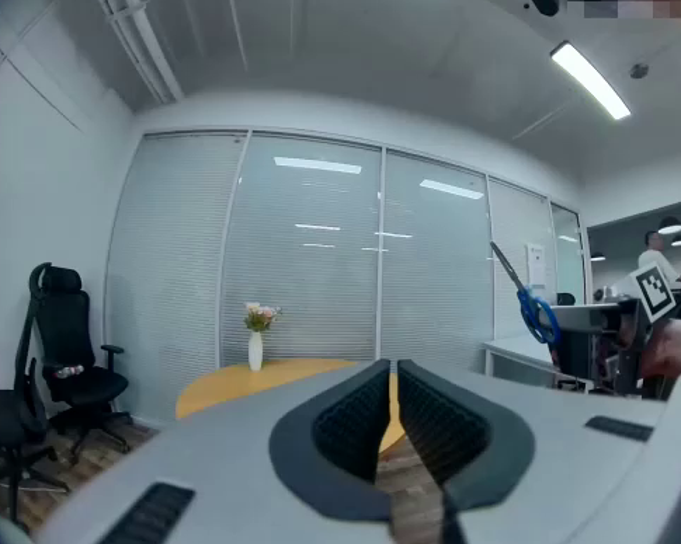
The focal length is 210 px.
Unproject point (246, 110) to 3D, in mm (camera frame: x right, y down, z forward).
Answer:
(-864, -1346, 1510)

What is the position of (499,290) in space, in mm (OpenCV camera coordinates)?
(1436, 196, 1595)

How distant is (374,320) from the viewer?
4.894 feet

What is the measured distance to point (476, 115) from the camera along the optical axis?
1.757 meters

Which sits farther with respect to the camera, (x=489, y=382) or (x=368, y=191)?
(x=368, y=191)

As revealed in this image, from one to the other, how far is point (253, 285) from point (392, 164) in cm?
142.0

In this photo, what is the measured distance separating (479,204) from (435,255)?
75.2 centimetres

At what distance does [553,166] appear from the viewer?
188.4 centimetres

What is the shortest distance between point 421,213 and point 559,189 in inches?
97.35

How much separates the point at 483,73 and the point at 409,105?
116.3 cm

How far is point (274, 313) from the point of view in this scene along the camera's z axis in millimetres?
1155

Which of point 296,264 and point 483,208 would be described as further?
point 483,208

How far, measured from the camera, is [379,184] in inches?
62.02

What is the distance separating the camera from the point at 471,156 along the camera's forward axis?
1.699 meters

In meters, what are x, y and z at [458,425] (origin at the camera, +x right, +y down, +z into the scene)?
(0.040, 0.058, 0.061)

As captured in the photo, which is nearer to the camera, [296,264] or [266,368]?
[266,368]

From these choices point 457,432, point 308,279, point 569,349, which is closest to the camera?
point 457,432

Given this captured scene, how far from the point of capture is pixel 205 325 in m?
1.385

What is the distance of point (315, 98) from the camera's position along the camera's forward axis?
157.6 centimetres

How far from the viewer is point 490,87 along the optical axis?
1.598 m

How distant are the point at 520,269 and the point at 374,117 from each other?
2078 mm

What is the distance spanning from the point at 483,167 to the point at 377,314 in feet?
6.053

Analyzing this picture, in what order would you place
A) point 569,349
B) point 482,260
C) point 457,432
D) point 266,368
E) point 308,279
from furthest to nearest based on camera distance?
point 482,260, point 308,279, point 266,368, point 569,349, point 457,432
